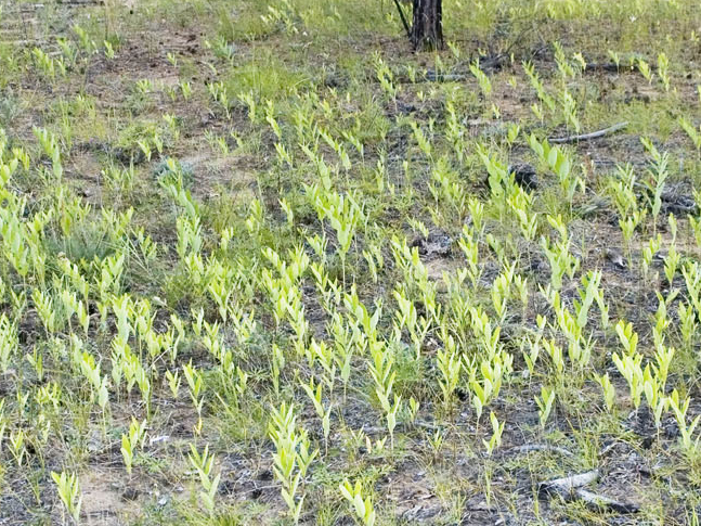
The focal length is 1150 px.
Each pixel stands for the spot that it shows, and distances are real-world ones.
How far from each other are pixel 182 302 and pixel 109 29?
7.73 m

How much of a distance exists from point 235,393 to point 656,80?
23.7ft

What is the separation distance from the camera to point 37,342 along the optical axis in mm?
5732

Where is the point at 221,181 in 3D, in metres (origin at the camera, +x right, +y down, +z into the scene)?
(-0.93, -0.59, 8.37)

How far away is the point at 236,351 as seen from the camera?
5494 millimetres

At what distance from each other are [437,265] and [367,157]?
2.34 metres

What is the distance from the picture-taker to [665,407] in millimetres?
4836

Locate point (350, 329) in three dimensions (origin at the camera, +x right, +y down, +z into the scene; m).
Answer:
(0.00, 0.32, 5.57)

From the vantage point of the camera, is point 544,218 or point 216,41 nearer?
point 544,218

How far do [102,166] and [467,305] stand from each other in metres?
3.97

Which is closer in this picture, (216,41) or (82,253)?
(82,253)

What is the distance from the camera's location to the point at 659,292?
5714 millimetres

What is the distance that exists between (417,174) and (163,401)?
372 cm

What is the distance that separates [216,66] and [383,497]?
8.11 m

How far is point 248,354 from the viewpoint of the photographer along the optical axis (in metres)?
5.49

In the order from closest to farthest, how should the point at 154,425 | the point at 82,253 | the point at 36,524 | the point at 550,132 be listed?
the point at 36,524
the point at 154,425
the point at 82,253
the point at 550,132

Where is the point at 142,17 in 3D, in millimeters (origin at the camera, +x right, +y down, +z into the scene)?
(-2529, -2969, 14161)

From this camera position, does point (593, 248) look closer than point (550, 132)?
Yes

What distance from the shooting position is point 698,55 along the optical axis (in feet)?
39.3

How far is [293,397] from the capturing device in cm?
502

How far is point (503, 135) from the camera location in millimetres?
9368

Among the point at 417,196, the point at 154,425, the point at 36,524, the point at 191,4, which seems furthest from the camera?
the point at 191,4

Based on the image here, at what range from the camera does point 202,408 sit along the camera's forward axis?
499cm
